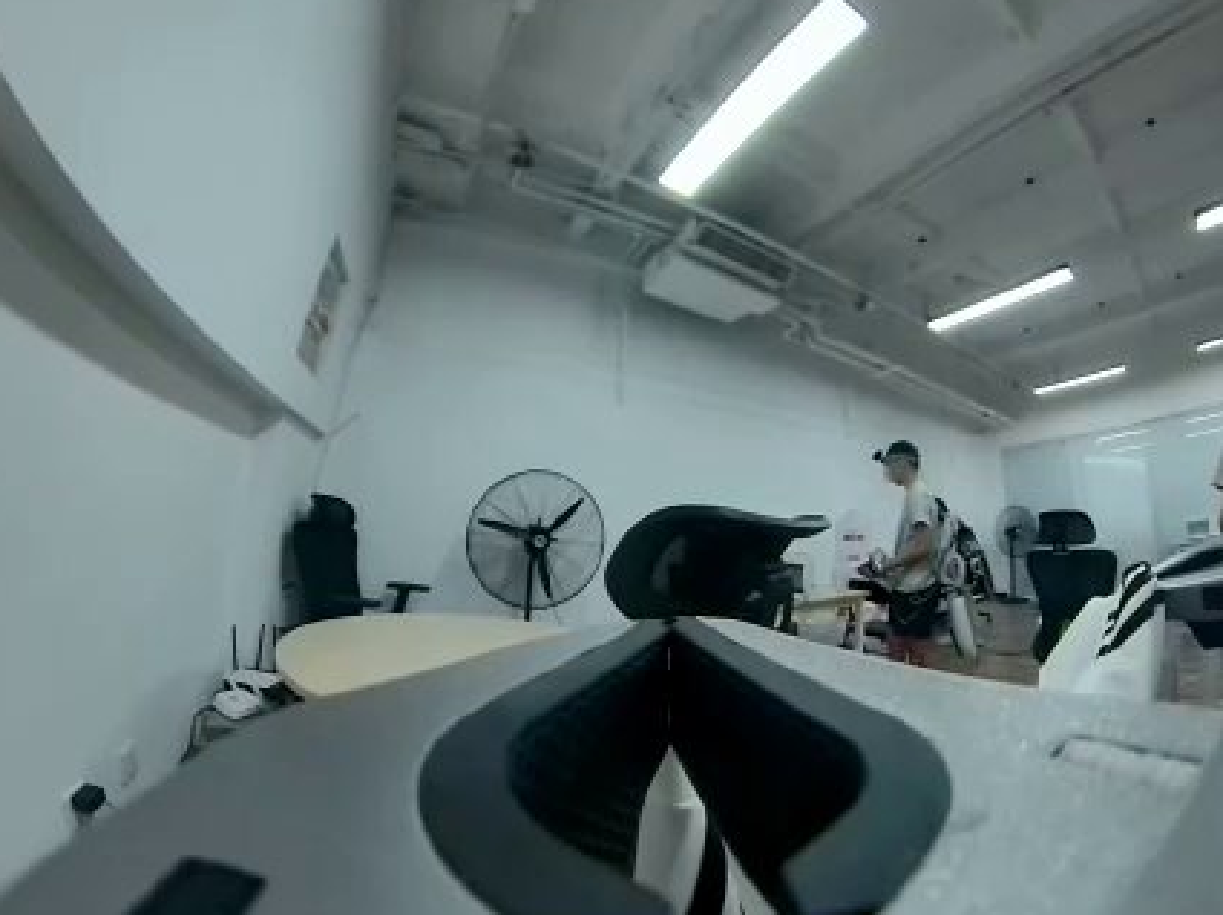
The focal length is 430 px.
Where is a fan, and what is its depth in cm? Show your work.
Location: (536, 525)
Endpoints: (473, 571), (596, 509)
Apparent size = sqrt((596 - 473)^2 + (571 - 509)^2) = 138 px
Actual size ≈ 77.2 cm
Distance from the camera = focal length * actual size / apparent size = 430 * 77.2 / 138 = 240.6 cm
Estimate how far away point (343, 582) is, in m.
1.78
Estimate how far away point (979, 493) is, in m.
6.13
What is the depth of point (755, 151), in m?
2.59
